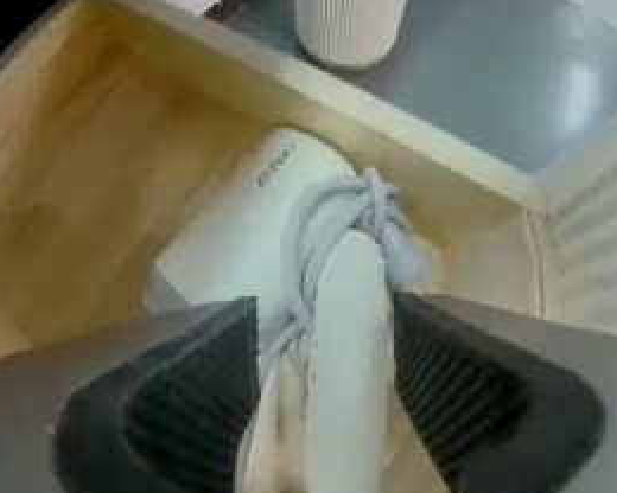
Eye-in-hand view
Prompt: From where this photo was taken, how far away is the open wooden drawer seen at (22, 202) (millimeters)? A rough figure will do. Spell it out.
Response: Two hundred thirteen millimetres

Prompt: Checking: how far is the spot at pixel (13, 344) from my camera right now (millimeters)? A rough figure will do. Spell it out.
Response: Two hundred thirteen millimetres

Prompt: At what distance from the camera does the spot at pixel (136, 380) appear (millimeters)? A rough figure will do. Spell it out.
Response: Fifty-nine millimetres

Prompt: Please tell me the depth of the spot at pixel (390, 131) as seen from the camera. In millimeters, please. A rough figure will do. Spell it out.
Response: One hundred forty-six millimetres

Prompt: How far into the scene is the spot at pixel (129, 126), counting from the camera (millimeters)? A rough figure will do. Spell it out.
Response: Two hundred thirty-four millimetres

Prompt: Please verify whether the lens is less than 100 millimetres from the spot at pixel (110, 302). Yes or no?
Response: No

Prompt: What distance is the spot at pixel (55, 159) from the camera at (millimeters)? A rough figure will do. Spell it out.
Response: Two hundred sixteen millimetres

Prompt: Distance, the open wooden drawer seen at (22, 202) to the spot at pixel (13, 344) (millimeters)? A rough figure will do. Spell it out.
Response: Ninety-six millimetres

